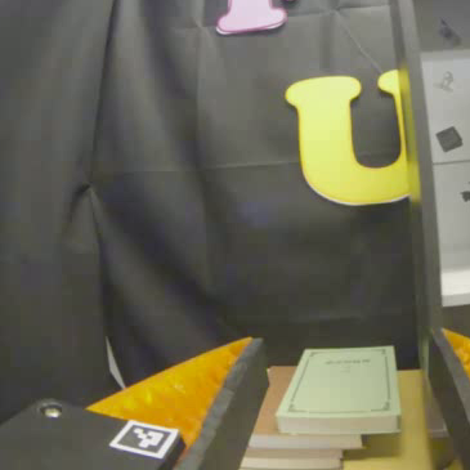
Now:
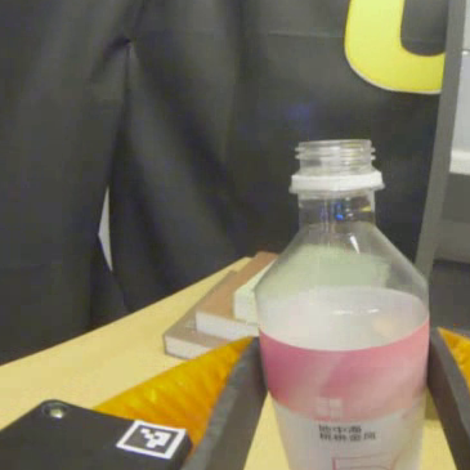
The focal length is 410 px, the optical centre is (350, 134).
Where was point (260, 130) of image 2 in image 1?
[241, 264]
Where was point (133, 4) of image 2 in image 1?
[83, 146]
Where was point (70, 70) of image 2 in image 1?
[40, 225]
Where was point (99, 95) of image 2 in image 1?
[74, 245]
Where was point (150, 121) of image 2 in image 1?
[128, 262]
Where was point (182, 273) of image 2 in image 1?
hidden
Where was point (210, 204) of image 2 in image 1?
[207, 332]
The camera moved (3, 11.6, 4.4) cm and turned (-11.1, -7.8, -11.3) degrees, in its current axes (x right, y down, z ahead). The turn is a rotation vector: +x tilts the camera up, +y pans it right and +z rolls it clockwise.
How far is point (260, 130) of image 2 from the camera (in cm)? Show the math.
Match in image 1: (241, 264)
Lens distortion: too large to triangulate
Depth ≈ 91.5 cm
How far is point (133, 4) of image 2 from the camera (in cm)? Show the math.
Match in image 1: (83, 146)
Lens distortion: too large to triangulate
Depth ≈ 91.6 cm
